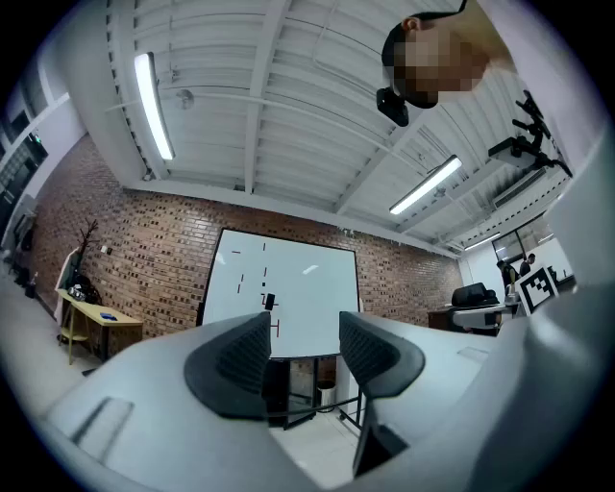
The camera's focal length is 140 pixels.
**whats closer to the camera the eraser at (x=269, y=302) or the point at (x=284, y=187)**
The eraser at (x=269, y=302)

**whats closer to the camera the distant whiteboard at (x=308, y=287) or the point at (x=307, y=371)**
The distant whiteboard at (x=308, y=287)

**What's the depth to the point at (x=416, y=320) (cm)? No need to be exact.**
222 centimetres

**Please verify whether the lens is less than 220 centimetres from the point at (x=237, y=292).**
Yes

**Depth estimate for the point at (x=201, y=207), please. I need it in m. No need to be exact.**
1.75 metres

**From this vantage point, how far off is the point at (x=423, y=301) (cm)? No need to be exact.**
248 centimetres

